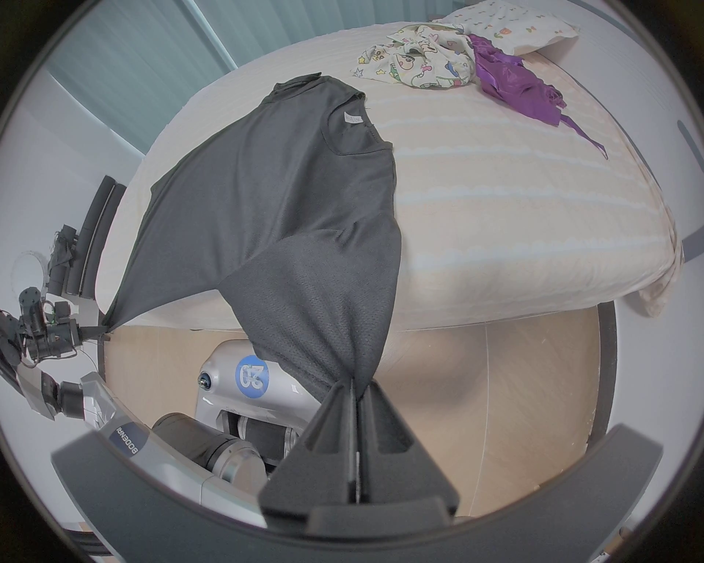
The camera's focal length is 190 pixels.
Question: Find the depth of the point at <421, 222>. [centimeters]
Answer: 19.2

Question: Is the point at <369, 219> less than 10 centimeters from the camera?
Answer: no

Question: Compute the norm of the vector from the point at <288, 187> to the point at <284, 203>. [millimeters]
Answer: 30

